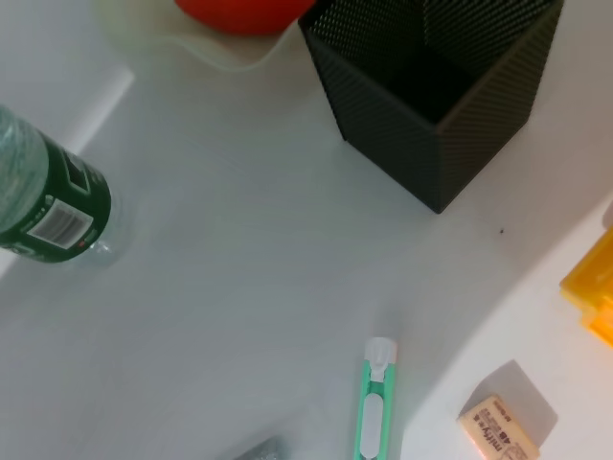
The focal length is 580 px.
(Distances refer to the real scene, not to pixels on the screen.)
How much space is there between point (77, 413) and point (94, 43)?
0.751 feet

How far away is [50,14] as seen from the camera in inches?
15.48

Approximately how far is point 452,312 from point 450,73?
12.9 cm

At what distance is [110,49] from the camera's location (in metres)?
0.375

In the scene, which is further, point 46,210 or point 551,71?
point 551,71

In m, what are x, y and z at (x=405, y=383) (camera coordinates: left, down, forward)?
(-0.045, 0.074, 0.281)

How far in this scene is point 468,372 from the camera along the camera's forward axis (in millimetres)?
277

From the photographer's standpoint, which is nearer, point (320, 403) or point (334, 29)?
point (334, 29)

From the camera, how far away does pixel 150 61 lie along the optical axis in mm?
365

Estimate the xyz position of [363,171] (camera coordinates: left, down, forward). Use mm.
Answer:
(-28, -33, 316)

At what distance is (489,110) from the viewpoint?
235 mm

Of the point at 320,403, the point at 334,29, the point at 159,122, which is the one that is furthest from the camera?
the point at 159,122

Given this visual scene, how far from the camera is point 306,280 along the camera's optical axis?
0.305 metres

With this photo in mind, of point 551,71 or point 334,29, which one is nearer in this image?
point 334,29

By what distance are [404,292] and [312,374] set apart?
0.202 feet

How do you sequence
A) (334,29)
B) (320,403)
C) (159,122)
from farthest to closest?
1. (159,122)
2. (320,403)
3. (334,29)

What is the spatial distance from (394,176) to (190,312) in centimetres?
13.1

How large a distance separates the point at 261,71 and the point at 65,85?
13.0 cm

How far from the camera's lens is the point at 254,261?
12.36 inches

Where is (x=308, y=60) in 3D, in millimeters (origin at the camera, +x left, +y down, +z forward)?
(2, -100, 342)

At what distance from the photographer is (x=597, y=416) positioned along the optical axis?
0.858ft

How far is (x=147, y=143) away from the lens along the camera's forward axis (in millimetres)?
349

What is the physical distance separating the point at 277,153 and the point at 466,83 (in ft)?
0.361
